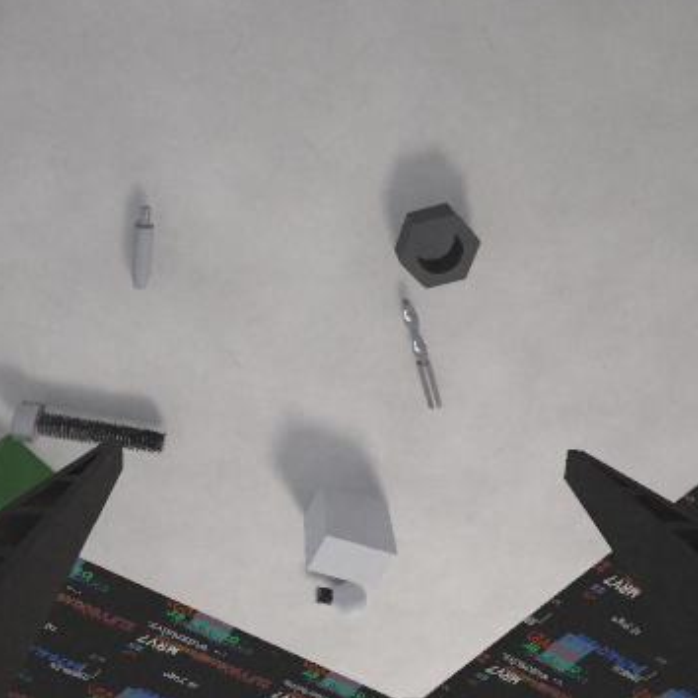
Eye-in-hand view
How far does the hand need to go straight ahead to be even with the nut? No need to be exact.
=> ~22 centimeters
How far does the hand need to go straight ahead to be even with the bulb? No need to be exact.
=> ~27 centimeters
How far does the hand need to go straight ahead to be even with the bolt? No need to be exact.
=> ~23 centimeters
How far does the hand need to go straight ahead to be even with the plug? No need to be exact.
=> ~21 centimeters
How far does the hand need to go straight ahead to be even with the block near (348, 535)? No need to be exact.
=> ~23 centimeters
How far does the hand need to go straight ahead to be even with the drill bit? No need to be exact.
=> ~24 centimeters
From the jaws, how far left or right is the nut? No need to be exact.
=> 7 centimeters right
Which side would I find the block near (348, 535) on relative to my fingers, left or right?
=> right
